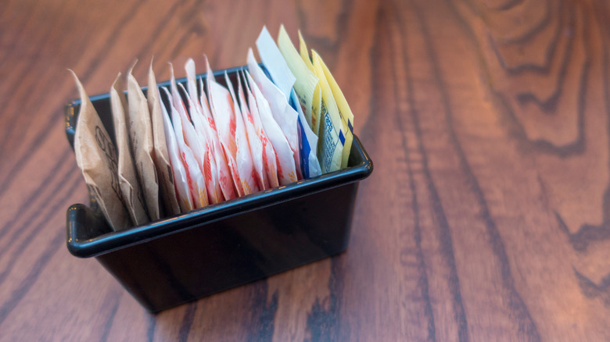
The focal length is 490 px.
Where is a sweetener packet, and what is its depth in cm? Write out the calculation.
Location: (98, 162)
Endpoints: (70, 70), (119, 229)
Size in pixels = sqrt((119 - 70)**2 + (229 - 70)**2) = 166 px
Real size ~ 5.7 cm
Depth = focal length * real size / size in pixels = 490 * 5.7 / 166 = 16.8 cm
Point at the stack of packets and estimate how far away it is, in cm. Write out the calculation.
Location: (213, 136)
Endpoints: (82, 169), (345, 101)
Size in pixels = sqrt((345 - 82)**2 + (169 - 101)**2) = 272 px
Real size ~ 9.7 cm
Depth = focal length * real size / size in pixels = 490 * 9.7 / 272 = 17.5 cm
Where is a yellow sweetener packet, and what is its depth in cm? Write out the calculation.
Location: (328, 123)
Endpoints: (313, 50), (335, 170)
Size in pixels = sqrt((335 - 313)**2 + (170 - 50)**2) = 122 px
Real size ~ 4.3 cm
Depth = focal length * real size / size in pixels = 490 * 4.3 / 122 = 17.3 cm
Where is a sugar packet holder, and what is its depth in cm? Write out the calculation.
Location: (220, 230)
Endpoints: (69, 249), (351, 214)
Size in pixels = sqrt((351 - 69)**2 + (249 - 214)**2) = 284 px
Real size ~ 10.1 cm
Depth = focal length * real size / size in pixels = 490 * 10.1 / 284 = 17.4 cm
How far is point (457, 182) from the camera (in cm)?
23.8
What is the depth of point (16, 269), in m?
0.211
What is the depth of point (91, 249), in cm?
15.2
